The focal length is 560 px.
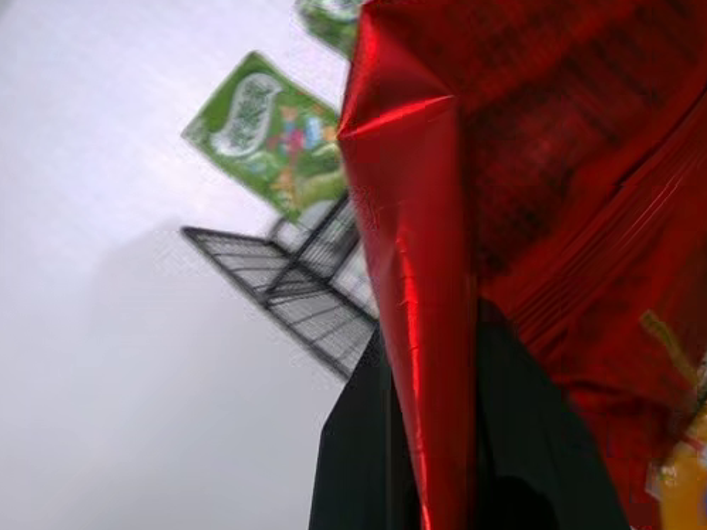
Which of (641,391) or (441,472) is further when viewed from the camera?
(641,391)

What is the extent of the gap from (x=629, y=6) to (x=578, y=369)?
0.073 m

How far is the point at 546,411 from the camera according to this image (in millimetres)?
68

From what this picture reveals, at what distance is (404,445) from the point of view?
65 millimetres

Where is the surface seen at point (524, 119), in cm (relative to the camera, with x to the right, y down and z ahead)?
(3.2, -2.7, 10.1)

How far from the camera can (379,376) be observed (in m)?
0.072

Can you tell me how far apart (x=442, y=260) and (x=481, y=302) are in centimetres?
1.9

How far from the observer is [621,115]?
107mm

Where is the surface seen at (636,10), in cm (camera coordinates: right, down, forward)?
(5.4, -4.9, 10.3)

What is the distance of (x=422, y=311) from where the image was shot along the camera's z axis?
0.217 ft

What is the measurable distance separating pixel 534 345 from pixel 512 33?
0.184ft

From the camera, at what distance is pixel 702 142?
4.74 inches

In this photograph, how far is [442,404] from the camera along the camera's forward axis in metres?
0.065

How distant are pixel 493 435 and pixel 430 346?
1.2 cm

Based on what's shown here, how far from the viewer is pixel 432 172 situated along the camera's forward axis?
0.069 metres

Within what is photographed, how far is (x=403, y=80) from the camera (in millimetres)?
74

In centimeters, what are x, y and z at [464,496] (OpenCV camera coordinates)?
(1.3, 2.7, 6.4)

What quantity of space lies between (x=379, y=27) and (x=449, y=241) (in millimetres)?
32

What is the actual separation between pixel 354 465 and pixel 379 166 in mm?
36

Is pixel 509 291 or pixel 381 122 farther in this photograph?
pixel 509 291

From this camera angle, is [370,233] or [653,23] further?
[653,23]
